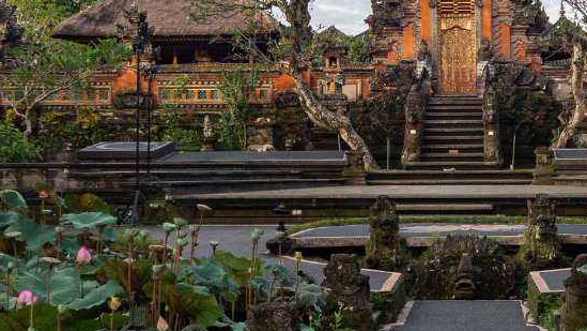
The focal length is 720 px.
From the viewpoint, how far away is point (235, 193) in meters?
11.6

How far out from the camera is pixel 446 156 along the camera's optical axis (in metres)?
15.3

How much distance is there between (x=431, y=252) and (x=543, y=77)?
40.4 ft

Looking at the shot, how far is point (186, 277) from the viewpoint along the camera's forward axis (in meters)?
4.11

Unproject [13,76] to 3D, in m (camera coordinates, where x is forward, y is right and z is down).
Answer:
(18.00, -6.05, -2.04)

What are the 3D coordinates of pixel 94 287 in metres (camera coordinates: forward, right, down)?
(3.79, -0.90, 0.57)

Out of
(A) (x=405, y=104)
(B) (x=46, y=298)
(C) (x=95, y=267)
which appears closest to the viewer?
(B) (x=46, y=298)

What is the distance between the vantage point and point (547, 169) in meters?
12.4

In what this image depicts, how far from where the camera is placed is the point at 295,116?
17743 mm

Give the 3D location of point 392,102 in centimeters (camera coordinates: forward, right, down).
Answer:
(1721, 242, -152)

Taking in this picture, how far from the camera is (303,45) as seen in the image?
1578 centimetres

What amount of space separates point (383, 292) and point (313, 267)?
1.95 m

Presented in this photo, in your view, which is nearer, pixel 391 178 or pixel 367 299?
pixel 367 299

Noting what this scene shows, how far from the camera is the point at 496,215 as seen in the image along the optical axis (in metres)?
9.59

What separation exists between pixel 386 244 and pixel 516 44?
43.7ft

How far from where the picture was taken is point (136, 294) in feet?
12.2

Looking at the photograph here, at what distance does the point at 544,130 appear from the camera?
16127 millimetres

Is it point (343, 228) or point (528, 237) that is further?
point (343, 228)

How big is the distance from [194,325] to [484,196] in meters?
7.82

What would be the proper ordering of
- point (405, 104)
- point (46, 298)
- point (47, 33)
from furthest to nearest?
point (47, 33), point (405, 104), point (46, 298)

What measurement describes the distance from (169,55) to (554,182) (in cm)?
1599

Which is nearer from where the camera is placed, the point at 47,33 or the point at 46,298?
the point at 46,298

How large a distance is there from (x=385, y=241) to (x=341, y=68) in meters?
11.8
